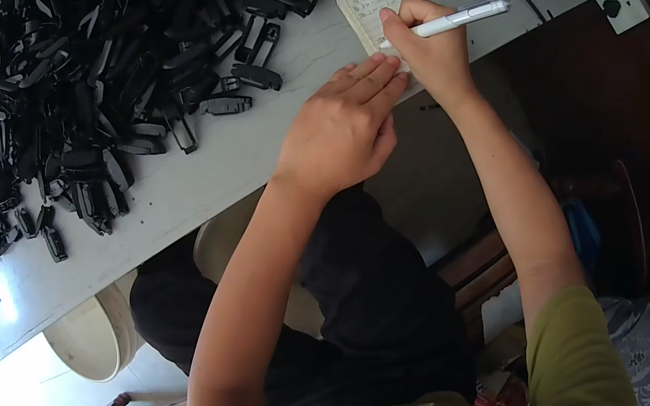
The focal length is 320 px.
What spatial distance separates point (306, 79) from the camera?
0.283 meters

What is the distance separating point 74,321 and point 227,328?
2.818ft

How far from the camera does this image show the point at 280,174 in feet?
0.853

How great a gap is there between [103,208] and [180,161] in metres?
0.104

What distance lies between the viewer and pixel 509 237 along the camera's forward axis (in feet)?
0.928

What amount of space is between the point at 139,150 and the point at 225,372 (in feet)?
0.730

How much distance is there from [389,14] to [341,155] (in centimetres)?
13.2

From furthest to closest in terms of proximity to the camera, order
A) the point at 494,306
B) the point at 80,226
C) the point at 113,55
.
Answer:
the point at 494,306 → the point at 80,226 → the point at 113,55

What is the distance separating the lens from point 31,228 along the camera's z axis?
280 millimetres

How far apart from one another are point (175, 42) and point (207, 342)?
0.272m

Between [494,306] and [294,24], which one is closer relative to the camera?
[294,24]

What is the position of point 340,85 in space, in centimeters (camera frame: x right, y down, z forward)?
(1.4, -9.9, 25.4)

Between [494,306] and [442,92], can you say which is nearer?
[442,92]

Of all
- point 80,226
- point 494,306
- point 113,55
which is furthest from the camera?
point 494,306

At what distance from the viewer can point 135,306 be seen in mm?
401

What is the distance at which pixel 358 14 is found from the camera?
10.57 inches

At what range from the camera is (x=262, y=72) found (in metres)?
0.269

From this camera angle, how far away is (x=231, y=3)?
0.266m

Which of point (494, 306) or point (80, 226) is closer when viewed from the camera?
point (80, 226)

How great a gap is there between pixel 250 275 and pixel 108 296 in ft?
1.725

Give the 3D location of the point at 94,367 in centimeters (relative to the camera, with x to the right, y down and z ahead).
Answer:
(-61.6, 46.3, 59.8)

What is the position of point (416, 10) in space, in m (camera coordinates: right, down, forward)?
(0.080, -0.160, 0.220)

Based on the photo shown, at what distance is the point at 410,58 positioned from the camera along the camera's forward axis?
0.784 ft
